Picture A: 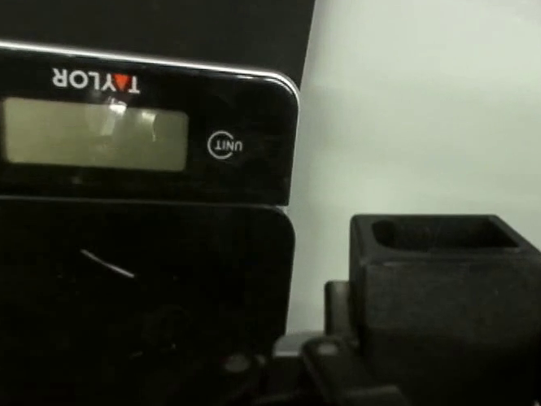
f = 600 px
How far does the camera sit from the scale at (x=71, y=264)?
21.9 cm
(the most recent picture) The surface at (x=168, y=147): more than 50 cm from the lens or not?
No
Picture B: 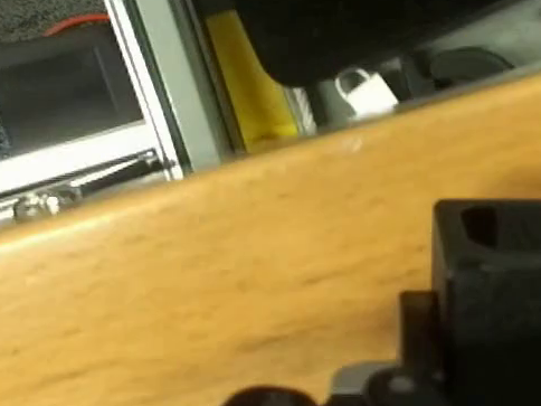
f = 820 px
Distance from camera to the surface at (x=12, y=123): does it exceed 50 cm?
Yes
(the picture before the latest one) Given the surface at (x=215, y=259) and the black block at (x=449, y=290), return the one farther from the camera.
The surface at (x=215, y=259)
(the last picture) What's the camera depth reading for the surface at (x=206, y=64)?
32.2 cm
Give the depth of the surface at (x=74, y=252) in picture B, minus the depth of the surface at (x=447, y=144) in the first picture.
-6.4 cm
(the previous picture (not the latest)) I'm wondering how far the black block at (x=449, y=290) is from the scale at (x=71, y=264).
14.1 cm
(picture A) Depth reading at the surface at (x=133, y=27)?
22.6 cm
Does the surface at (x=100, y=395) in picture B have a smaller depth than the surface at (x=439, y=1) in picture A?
Yes
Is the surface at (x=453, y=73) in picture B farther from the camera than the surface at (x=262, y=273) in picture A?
Yes
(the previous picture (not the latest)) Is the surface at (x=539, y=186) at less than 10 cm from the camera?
No
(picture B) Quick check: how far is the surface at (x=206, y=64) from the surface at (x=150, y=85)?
2.4 cm
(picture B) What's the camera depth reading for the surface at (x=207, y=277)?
21.2 cm
